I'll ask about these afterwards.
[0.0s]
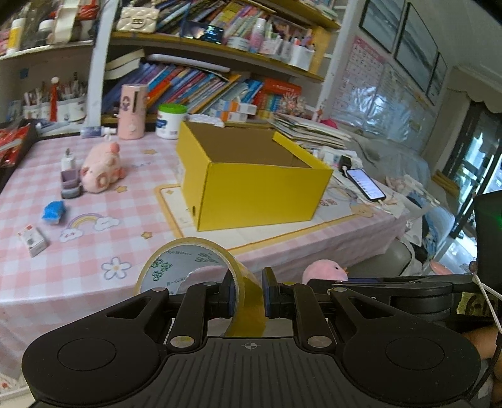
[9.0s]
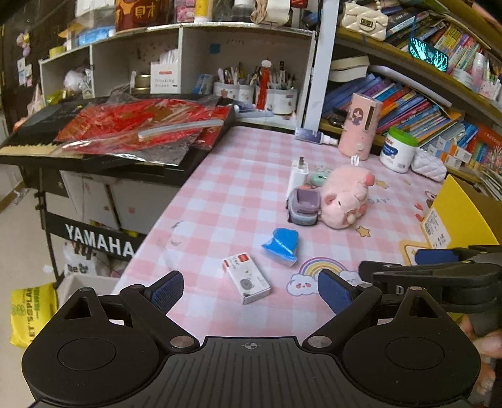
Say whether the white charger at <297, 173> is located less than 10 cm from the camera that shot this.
No

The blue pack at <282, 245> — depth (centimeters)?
Approx. 27.1 cm

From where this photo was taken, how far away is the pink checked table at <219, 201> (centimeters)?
Approx. 36.5 cm

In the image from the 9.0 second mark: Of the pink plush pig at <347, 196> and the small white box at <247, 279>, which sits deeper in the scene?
The pink plush pig

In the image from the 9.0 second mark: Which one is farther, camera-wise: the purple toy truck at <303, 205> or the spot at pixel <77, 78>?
The spot at pixel <77, 78>

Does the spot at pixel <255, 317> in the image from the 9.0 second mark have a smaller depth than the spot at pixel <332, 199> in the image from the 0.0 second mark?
Yes

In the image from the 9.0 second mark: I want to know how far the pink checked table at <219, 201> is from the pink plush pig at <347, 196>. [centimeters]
Approx. 19.2 cm

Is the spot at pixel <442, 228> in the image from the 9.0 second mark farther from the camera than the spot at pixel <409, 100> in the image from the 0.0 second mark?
No

